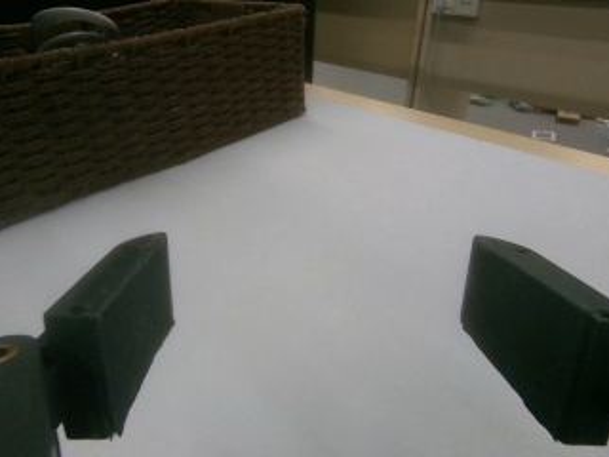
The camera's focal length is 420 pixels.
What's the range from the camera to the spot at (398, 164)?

approximately 16.1 in

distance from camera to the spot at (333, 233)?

approximately 12.5 in

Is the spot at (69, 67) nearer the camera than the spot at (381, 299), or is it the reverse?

the spot at (381, 299)

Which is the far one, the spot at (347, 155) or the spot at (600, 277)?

the spot at (347, 155)

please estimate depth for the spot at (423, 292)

approximately 10.5 in

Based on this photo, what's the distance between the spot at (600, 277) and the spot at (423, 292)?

approximately 4.6 in

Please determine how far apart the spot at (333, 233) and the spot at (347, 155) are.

approximately 5.4 in

